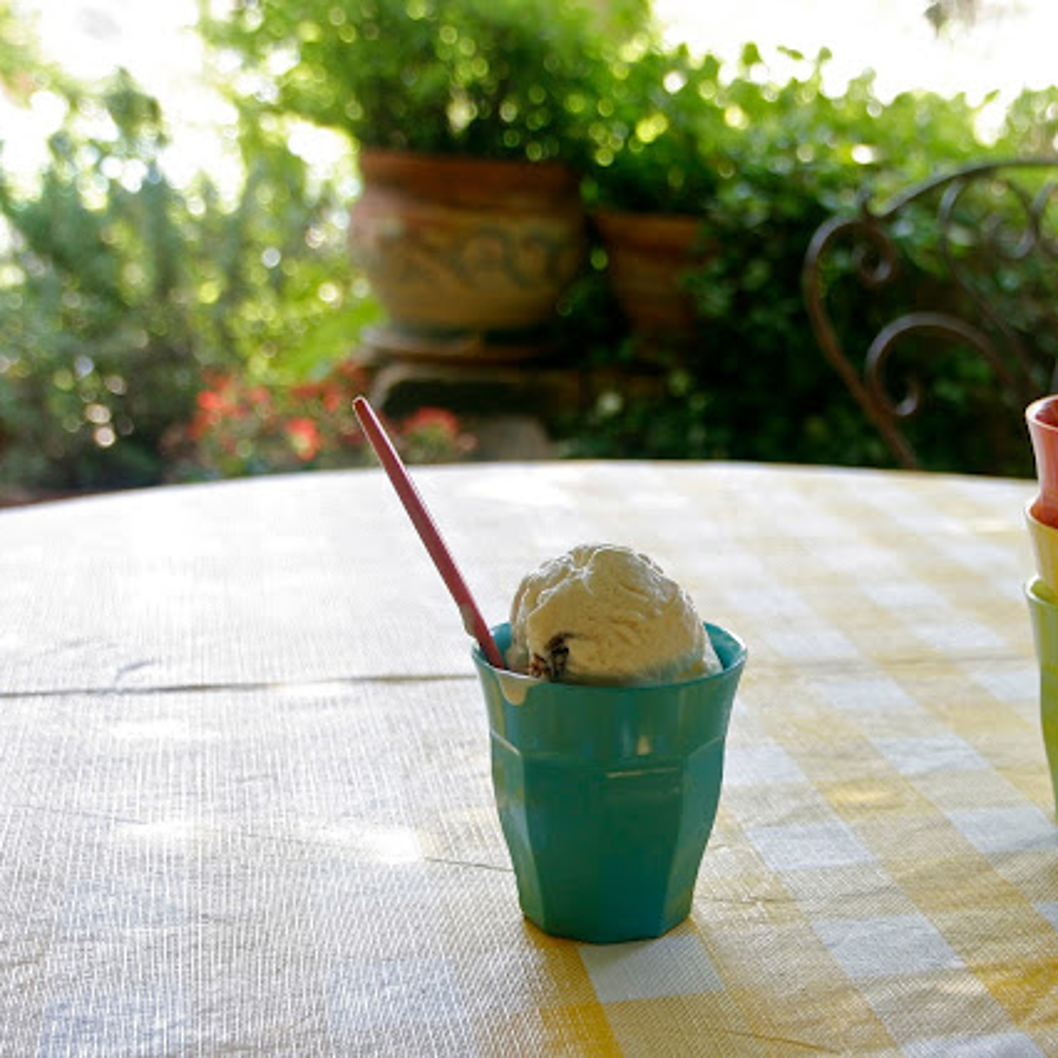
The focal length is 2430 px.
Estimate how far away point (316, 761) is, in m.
0.86
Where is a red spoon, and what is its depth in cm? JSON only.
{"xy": [425, 530], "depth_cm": 72.6}
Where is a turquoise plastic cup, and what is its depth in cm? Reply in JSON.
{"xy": [607, 793], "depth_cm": 72.2}
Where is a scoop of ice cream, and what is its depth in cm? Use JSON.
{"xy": [607, 622], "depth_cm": 71.5}
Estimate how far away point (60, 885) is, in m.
0.76
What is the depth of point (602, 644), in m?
0.71
